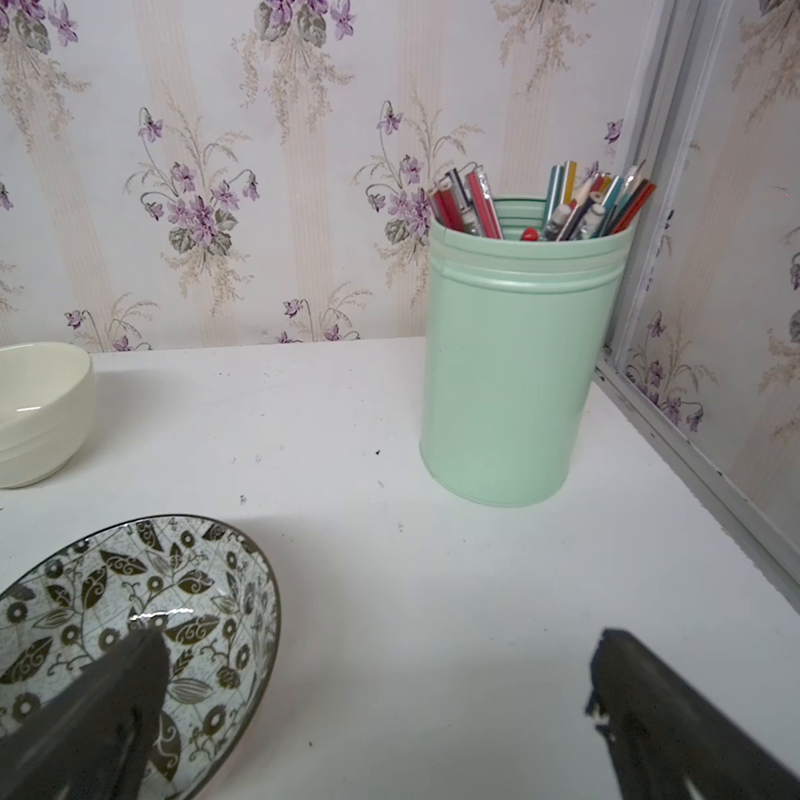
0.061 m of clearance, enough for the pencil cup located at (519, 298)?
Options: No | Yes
No
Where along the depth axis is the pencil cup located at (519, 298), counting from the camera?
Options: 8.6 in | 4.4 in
8.6 in
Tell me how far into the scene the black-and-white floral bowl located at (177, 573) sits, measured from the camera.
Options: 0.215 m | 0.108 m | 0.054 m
0.215 m
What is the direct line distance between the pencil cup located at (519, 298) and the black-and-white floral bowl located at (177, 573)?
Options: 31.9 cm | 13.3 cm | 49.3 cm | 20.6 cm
20.6 cm
